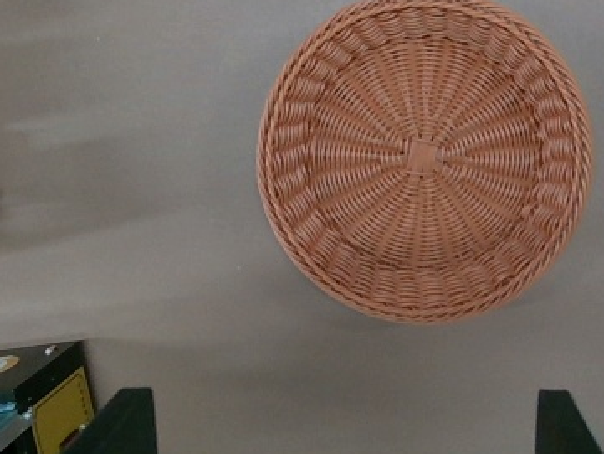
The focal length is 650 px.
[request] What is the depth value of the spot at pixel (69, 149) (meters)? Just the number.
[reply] 0.660
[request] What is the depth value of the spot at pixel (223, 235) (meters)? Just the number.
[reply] 0.652
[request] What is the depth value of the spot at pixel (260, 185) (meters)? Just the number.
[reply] 0.583
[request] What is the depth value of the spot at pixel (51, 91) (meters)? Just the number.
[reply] 0.653
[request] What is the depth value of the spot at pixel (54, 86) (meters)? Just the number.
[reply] 0.651
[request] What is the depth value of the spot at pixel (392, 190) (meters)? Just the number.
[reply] 0.607
